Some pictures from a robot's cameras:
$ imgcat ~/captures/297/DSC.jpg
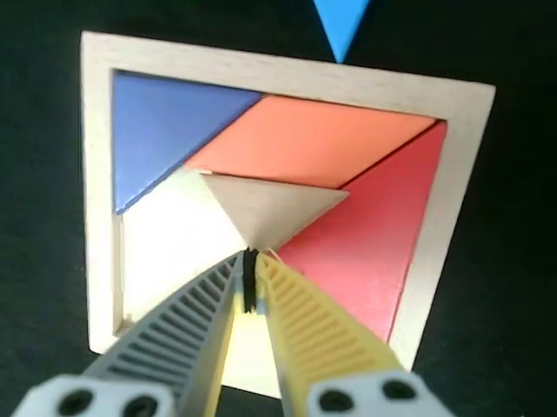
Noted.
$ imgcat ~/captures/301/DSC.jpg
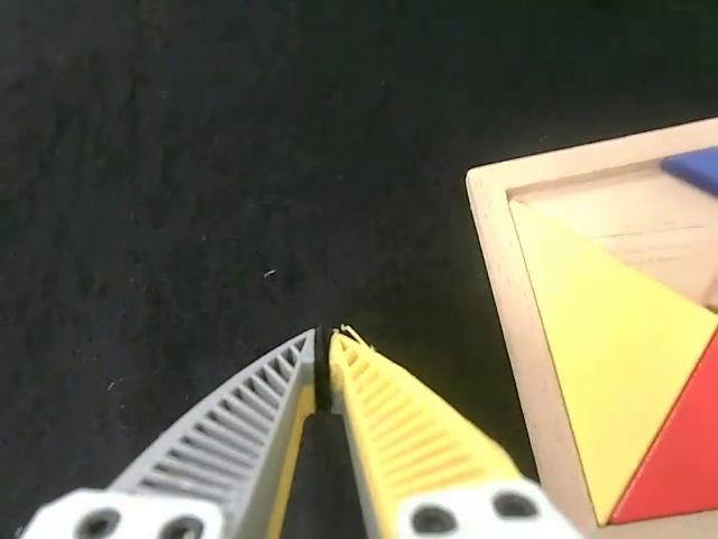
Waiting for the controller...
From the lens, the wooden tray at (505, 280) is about 6.2 inches away.
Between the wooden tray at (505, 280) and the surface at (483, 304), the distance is 0.4 inches.
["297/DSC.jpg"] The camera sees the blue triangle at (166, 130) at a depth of 5.0 inches.
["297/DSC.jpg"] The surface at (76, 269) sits 6.2 inches from the camera.
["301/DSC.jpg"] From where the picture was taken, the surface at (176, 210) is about 7.2 inches away.
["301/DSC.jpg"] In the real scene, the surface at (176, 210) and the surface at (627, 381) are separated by 6.0 inches, point to point.
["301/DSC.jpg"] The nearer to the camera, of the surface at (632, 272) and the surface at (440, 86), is the surface at (632, 272).
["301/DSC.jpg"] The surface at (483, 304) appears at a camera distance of 6.3 inches.
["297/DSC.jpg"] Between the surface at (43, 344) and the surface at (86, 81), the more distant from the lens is the surface at (43, 344).
